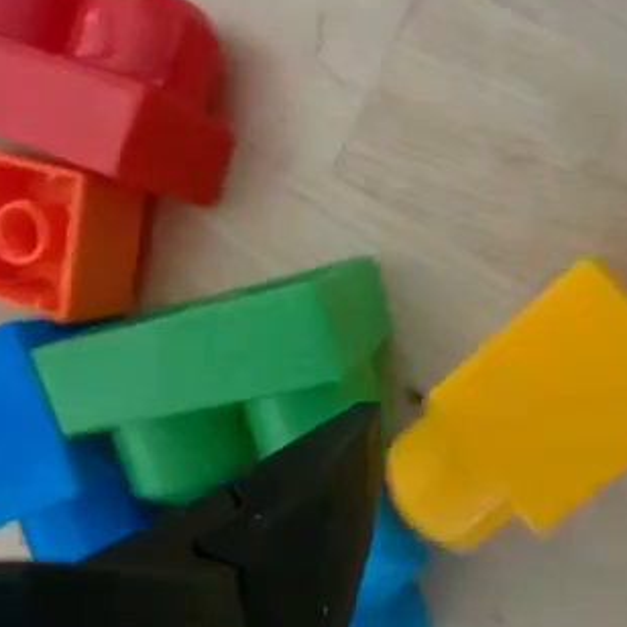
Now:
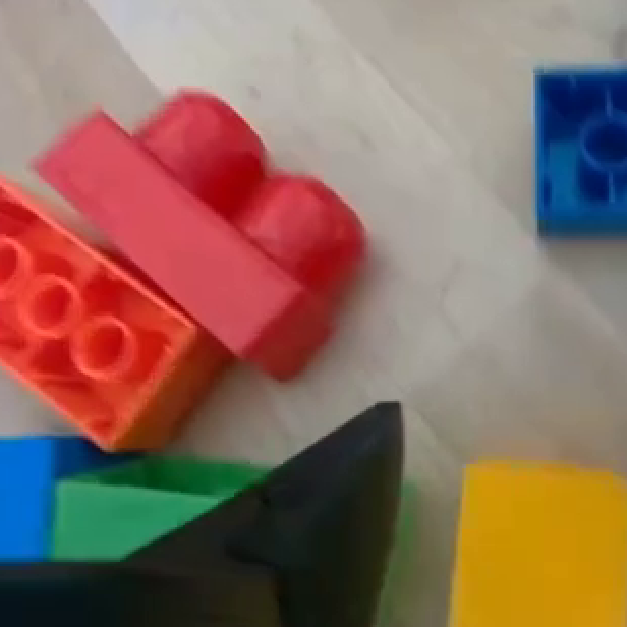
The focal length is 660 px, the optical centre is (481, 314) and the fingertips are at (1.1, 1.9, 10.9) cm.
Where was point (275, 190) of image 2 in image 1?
[89, 1]
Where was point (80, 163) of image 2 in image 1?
out of view
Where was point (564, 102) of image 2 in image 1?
out of view
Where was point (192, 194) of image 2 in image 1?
[16, 42]
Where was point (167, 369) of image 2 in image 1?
[77, 229]
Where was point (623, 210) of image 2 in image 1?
out of view
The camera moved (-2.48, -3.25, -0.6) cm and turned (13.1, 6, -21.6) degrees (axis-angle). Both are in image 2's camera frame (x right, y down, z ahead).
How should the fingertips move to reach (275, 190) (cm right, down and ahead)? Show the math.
Match in image 1: (89, 1)
Lens distortion: small
Without the rotation = (89, 1) rotated by (-13.1, -6, 21.6) degrees = (150, 30)
Parallax in y = 30 − 190 = -160 px
Pixels from centre = 30 − 314 = -284 px
Depth = (focal length × move down − pixels from centre × move ahead) / parallax = (660 × (-3.25) − (-284) × (-0.6)) / (-160) = (-2145 − 170.4) / (-160) = -2315.4 / (-160) = 14.5 cm
Right of the camera = (x − centre x) × depth / focal length = (275 − 481) × 14.5 / 660 = -4.5 cm
Down from the camera = (y − centre y) × depth / focal length = (190 − 314) × 14.5 / 660 = -2.7 cm
From the fingertips = (right, down, depth) − fingertips = (-4.5, -2.7, 14.5) − (1.1, 1.9, 10.9) = (-5.6, -4.6, 3.6) cm
Between the fingers? no
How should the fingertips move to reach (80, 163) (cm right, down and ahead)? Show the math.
Match in image 1: out of view, so can't triangulate
Depth ≈ 13.7 cm
Right of the camera = (x − centre x) × depth / focal length = (80 − 481) × 13.7 / 660 = -8.3 cm
Down from the camera = (y − centre y) × depth / focal length = (163 − 314) × 13.7 / 660 = -3.1 cm
From the fingertips = (right, down, depth) − fingertips = (-8.3, -3.1, 13.7) − (1.1, 1.9, 10.9) = (-9.4, -5.0, 2.8) cm
Between the fingers? no
